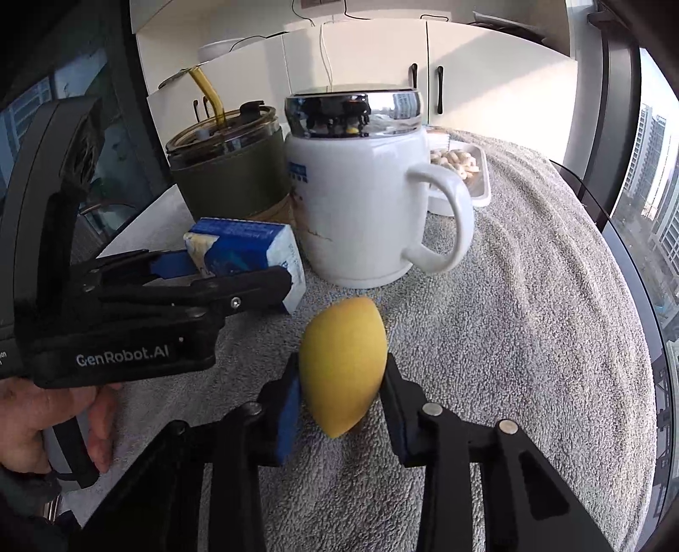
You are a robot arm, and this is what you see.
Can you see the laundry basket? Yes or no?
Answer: no
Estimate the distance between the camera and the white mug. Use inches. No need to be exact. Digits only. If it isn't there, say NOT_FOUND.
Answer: 5
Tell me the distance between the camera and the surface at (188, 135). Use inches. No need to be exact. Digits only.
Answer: 6
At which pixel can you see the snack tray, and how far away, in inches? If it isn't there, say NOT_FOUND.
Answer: (475, 170), 9 in
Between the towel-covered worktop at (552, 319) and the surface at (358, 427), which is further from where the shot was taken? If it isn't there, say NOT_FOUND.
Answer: towel-covered worktop at (552, 319)
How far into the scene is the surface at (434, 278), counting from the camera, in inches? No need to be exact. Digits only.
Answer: 7
